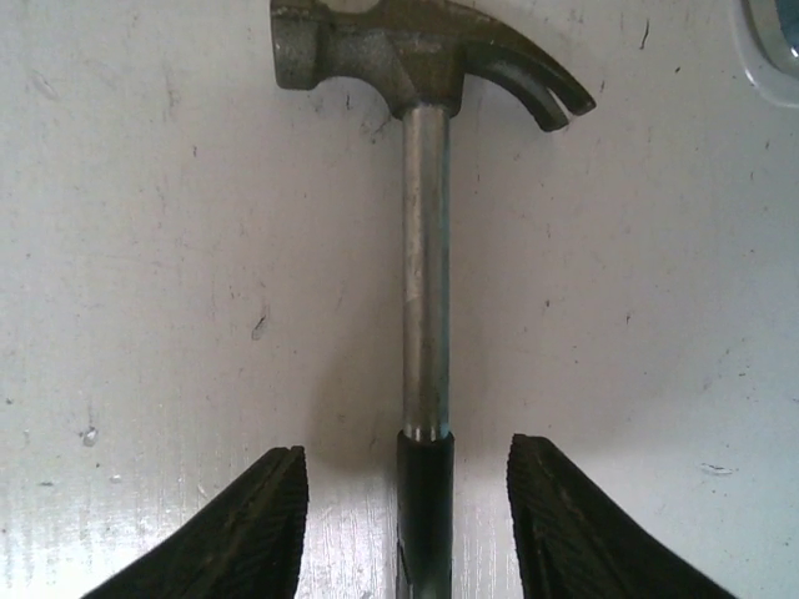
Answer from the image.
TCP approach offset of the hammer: 0.03 meters
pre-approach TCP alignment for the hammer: 0.00 meters right, then 0.07 meters up
